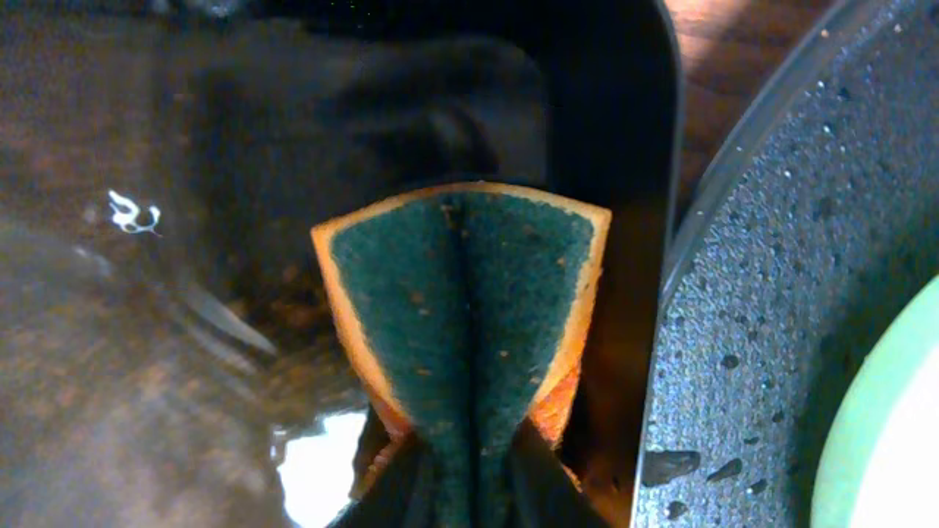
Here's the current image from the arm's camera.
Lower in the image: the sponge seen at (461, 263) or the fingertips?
the fingertips
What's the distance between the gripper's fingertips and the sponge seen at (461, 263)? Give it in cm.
3.8 cm
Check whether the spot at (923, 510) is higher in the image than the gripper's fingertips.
no
